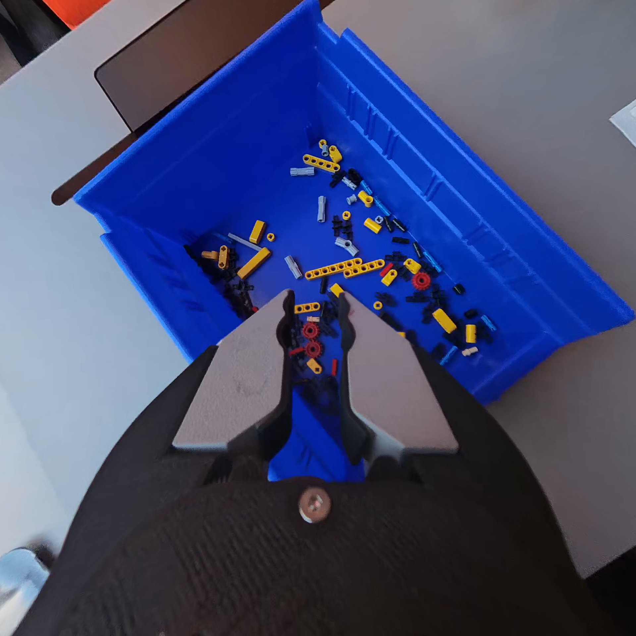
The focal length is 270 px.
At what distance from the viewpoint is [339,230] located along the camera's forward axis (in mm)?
263

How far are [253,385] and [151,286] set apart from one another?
143 millimetres

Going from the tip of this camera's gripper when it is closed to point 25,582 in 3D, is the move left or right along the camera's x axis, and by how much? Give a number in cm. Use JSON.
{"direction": "left", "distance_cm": 29.8}

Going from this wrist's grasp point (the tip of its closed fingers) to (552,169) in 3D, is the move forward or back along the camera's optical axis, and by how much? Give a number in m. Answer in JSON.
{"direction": "forward", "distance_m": 0.101}

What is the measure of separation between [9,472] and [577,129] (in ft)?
2.181

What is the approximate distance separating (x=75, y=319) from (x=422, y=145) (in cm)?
36.8

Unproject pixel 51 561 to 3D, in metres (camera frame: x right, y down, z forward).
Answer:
(-0.277, 0.254, 0.277)

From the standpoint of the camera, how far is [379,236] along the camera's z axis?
26.0 centimetres

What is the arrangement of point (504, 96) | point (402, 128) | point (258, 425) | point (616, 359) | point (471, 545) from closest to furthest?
1. point (471, 545)
2. point (258, 425)
3. point (402, 128)
4. point (616, 359)
5. point (504, 96)

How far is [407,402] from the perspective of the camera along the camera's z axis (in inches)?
2.91

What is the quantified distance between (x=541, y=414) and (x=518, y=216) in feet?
0.607

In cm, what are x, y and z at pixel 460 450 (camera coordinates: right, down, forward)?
(3.4, 3.1, 6.3)

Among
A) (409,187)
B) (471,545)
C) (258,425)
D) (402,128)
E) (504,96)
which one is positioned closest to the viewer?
(471,545)

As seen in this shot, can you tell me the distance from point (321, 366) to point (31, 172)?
0.399 m

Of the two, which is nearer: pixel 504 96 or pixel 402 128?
pixel 402 128

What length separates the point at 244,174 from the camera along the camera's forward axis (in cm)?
25.3

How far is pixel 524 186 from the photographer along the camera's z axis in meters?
0.254

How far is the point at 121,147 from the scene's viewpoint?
0.299 m

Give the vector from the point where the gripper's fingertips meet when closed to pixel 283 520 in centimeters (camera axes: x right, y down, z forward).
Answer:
(-0.6, 5.1, -10.5)

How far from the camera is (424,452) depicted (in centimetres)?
6.2

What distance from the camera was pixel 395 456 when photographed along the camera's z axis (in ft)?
0.208

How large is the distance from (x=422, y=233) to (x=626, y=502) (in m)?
0.287

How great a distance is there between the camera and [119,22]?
311 mm

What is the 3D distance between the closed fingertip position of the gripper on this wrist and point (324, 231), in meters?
0.135

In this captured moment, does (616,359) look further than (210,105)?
Yes

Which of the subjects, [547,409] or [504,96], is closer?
[547,409]

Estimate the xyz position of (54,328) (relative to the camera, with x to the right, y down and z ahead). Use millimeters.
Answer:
(-285, 11, 289)
